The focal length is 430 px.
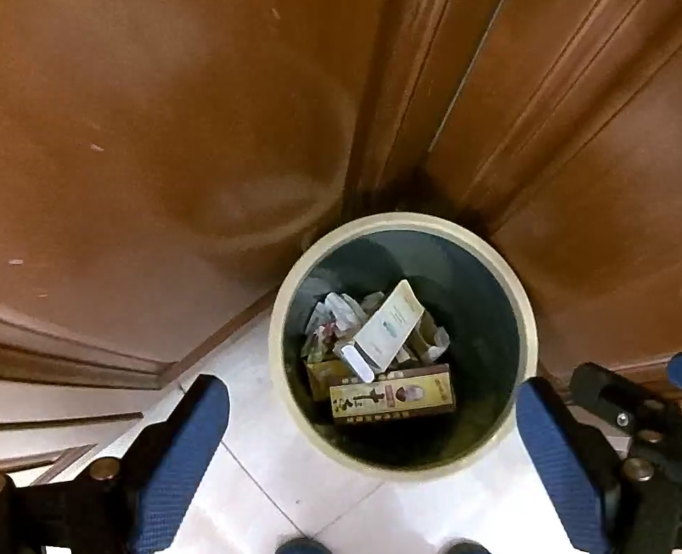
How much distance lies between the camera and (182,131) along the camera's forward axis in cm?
17.2

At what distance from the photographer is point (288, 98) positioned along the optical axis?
0.676 ft

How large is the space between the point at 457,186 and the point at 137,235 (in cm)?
27.6

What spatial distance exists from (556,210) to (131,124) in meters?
0.282

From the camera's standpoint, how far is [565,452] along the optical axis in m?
0.082

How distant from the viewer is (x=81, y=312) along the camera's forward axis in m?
0.229

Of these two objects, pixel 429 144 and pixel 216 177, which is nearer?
pixel 216 177

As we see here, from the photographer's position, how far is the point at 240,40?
145 mm

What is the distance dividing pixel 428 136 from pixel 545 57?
0.150m

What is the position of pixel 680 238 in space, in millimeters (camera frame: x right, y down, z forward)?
(207, -22, 206)

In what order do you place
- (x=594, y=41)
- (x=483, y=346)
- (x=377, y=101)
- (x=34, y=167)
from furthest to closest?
1. (x=483, y=346)
2. (x=377, y=101)
3. (x=594, y=41)
4. (x=34, y=167)

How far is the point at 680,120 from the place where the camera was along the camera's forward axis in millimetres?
162

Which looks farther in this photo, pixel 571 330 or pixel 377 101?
pixel 571 330

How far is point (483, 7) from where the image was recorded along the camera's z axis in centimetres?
21.1

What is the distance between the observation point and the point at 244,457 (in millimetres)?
544

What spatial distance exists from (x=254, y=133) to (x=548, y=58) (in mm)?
172

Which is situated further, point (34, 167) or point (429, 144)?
point (429, 144)

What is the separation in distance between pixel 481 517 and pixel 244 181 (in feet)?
1.784

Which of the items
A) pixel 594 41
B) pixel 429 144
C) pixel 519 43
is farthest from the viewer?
pixel 429 144

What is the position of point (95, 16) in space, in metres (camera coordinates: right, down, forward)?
(-0.071, -0.072, 0.092)

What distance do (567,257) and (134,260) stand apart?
31.3cm

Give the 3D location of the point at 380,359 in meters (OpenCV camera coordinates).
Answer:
(0.041, 0.087, 0.455)

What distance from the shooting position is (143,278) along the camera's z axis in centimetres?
26.1
